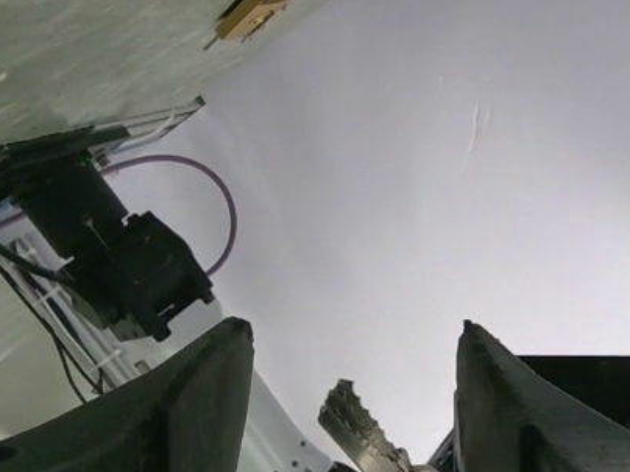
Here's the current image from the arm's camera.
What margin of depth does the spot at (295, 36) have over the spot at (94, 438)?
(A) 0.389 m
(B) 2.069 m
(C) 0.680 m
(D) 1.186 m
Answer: C
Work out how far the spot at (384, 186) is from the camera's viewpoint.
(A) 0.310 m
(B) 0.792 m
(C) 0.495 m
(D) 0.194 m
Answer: B
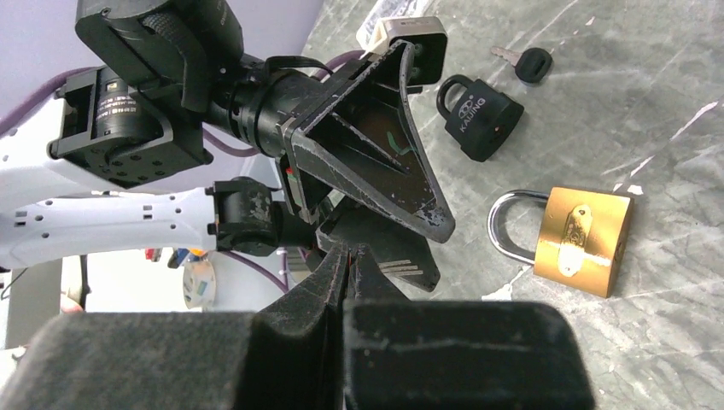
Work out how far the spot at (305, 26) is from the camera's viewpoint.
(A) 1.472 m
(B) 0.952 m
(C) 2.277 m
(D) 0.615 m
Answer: D
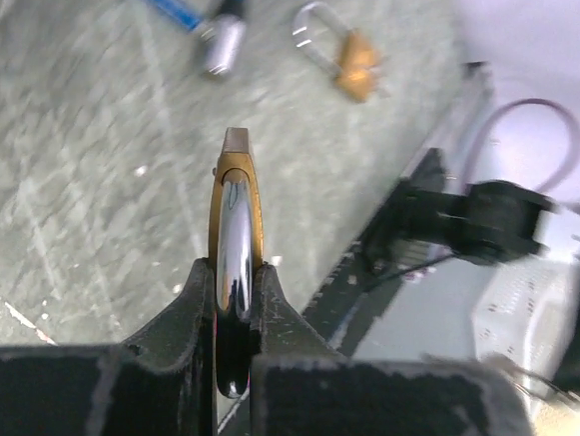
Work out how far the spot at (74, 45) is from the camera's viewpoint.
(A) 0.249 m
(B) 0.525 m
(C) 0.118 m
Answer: A
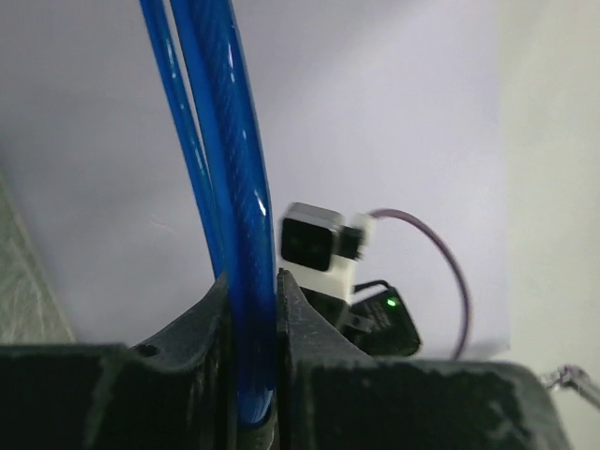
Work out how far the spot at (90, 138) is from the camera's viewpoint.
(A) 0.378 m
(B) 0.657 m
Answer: B
